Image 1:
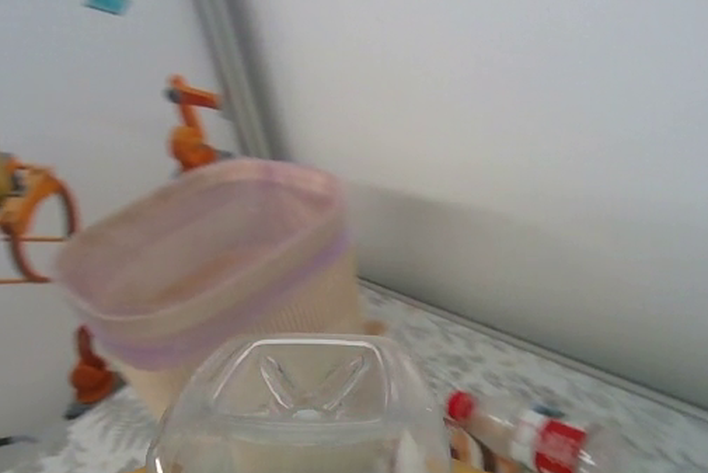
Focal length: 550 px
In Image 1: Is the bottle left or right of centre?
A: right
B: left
A
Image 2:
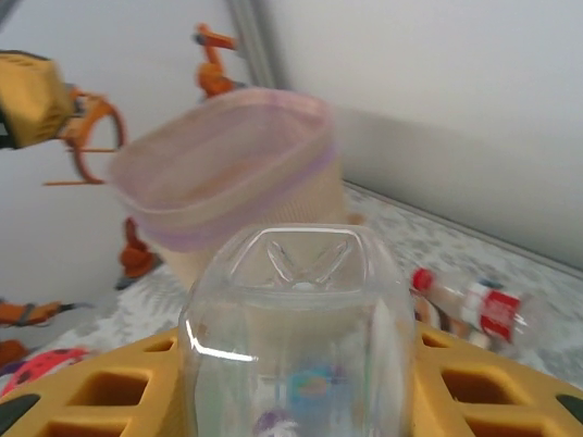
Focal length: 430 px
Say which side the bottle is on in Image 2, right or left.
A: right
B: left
A
